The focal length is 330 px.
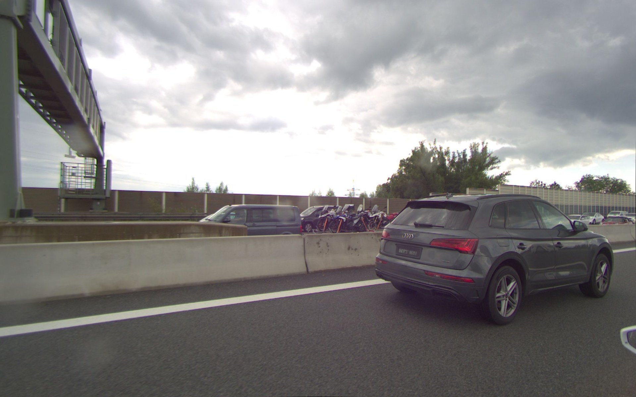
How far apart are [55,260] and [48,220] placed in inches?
103

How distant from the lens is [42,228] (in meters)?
6.02

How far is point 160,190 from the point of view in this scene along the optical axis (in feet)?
106

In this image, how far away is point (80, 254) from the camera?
508 cm

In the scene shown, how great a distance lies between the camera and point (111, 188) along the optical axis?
30.4m

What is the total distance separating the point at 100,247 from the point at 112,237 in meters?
1.49

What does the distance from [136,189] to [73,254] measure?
29889 millimetres

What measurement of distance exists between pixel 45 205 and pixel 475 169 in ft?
259

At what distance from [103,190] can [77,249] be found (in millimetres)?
27498

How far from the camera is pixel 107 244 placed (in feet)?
17.3

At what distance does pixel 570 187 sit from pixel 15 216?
86.6 meters

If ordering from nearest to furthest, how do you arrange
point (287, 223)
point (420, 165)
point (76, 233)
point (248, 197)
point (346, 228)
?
point (346, 228) < point (76, 233) < point (287, 223) < point (248, 197) < point (420, 165)

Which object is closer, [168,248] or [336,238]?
[336,238]

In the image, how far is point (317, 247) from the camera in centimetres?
291

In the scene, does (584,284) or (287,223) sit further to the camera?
(287,223)

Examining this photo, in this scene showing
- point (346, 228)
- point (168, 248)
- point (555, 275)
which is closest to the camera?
point (346, 228)

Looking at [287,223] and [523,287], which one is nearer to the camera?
[523,287]

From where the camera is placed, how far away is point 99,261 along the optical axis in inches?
203

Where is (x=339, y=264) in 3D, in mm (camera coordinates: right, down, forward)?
(176, 560, 2969)

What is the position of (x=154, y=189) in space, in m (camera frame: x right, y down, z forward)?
(-16.32, -1.11, 32.13)

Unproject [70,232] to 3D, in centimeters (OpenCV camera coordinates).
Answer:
(-477, 58, 622)

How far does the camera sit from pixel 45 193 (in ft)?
91.6

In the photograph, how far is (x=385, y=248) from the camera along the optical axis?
3.26 meters
